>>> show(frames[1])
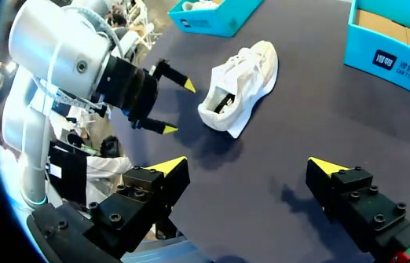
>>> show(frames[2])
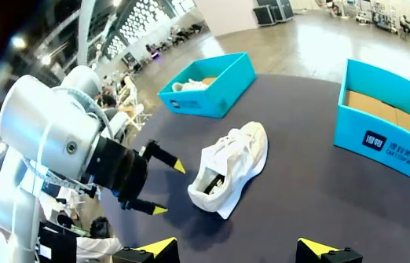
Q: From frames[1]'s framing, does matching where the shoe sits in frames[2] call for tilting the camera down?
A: No.
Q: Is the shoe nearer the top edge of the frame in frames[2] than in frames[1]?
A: No.
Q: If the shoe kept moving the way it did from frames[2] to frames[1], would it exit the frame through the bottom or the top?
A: The top.
